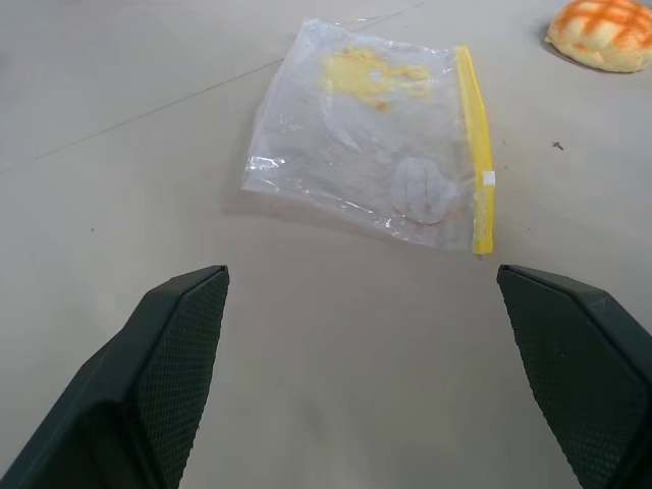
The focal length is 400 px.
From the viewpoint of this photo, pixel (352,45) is 317 mm away.
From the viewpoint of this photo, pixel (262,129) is 257 mm away.
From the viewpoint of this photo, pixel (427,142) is 266 mm away.
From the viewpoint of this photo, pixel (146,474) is 61 mm away.
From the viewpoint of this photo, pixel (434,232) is 224 mm away.
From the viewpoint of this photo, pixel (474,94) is 300 mm away.
